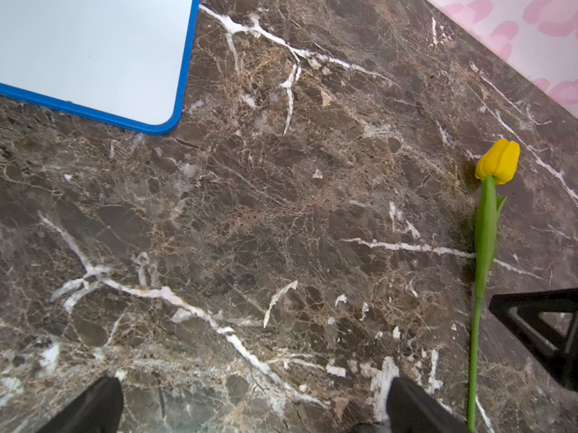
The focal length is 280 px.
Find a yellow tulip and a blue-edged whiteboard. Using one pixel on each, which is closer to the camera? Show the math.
Yellow tulip: at (499, 161), depth ≈ 29.4 cm
Blue-edged whiteboard: at (82, 47), depth ≈ 19.7 cm
Compare the depths: 19.7 < 29.4
Closer: blue-edged whiteboard
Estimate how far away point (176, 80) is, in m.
0.216
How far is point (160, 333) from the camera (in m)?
0.182
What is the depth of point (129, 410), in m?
0.169
